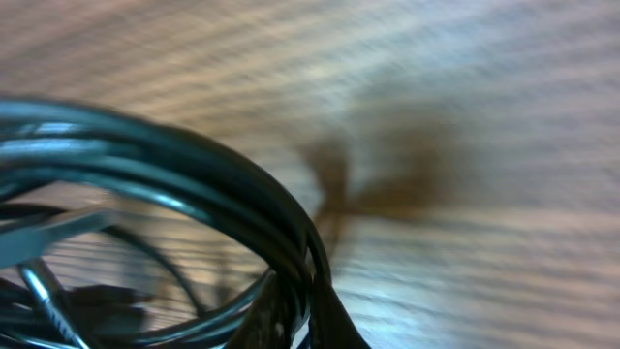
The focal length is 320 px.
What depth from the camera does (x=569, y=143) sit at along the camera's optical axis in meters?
0.10

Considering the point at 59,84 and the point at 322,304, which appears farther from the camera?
the point at 59,84

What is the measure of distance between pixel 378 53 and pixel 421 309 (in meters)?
0.10

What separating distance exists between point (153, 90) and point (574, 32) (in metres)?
0.16

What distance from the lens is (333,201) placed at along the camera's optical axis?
12.6cm

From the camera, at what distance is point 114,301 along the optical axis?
0.17m

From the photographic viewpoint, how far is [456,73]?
0.11 meters

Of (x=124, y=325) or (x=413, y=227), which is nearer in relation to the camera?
(x=413, y=227)

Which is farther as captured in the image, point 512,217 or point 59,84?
point 59,84

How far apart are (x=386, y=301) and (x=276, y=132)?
8.1 centimetres

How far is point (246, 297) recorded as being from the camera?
0.457 ft

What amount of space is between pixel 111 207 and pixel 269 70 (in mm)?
106

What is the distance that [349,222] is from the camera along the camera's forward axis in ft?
0.41

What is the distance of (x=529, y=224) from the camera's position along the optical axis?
0.11m

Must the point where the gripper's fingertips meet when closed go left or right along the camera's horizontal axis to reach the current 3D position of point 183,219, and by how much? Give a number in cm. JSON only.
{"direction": "left", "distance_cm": 5.8}

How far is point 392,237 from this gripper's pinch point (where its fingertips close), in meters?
0.04

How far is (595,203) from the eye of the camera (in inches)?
4.01

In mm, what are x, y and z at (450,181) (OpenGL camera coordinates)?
(52, -3, -113)

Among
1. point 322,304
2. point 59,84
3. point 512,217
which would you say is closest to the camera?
point 322,304

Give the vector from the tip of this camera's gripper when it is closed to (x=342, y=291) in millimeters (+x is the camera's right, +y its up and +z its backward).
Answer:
(15, -14, -35)

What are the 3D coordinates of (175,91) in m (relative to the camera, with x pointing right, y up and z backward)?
(-0.058, 0.036, -0.138)

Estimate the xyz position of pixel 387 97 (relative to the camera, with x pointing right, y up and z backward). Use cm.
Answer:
(3.0, 2.8, -11.5)

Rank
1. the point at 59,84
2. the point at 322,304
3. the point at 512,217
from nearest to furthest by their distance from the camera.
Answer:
the point at 322,304, the point at 512,217, the point at 59,84

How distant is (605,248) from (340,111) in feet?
0.33

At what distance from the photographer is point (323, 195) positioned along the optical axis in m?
0.13

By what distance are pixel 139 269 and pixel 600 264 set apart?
7.55 inches

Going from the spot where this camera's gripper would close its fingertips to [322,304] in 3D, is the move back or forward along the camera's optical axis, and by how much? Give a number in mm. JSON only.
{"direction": "back", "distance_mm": 24}
